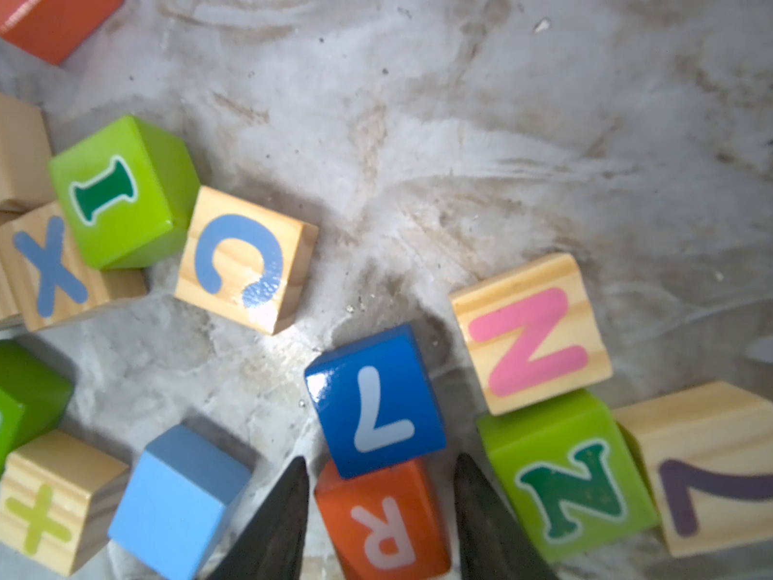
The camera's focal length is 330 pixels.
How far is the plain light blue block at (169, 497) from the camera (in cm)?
9.3
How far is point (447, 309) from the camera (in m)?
0.094
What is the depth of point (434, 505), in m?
0.089
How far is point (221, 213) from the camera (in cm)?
8.5
